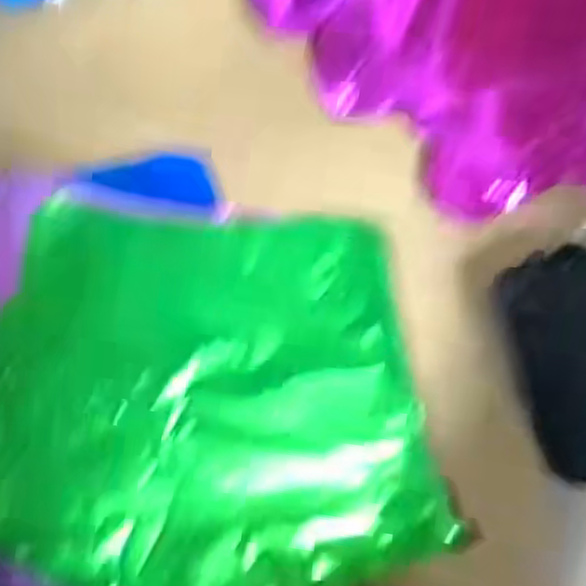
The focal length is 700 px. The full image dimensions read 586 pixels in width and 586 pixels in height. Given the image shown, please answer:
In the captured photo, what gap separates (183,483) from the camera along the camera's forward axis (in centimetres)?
32.8

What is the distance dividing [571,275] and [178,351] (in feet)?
0.622

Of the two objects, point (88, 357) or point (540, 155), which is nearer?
point (88, 357)

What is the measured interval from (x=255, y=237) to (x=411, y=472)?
13.6 cm

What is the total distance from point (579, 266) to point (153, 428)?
215mm

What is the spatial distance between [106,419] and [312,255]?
4.96 inches

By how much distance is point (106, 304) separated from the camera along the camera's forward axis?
1.074ft

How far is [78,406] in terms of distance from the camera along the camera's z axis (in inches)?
12.78

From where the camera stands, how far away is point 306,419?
0.342m

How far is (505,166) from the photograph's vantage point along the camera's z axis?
376mm

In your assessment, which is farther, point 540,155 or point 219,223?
point 540,155

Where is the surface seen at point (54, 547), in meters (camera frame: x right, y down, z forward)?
(-0.117, 0.124, 0.316)

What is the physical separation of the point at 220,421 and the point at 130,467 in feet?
0.162

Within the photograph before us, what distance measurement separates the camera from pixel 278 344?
0.344 meters

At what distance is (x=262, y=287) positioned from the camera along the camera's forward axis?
0.345m

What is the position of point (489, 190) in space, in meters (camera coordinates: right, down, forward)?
(0.092, -0.045, 0.371)

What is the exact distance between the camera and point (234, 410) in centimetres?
33.8

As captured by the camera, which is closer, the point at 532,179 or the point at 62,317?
the point at 62,317

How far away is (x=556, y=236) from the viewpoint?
1.195 ft

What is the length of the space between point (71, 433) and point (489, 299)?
0.213m

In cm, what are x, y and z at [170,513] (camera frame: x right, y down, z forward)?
(-6.0, 10.8, 32.5)
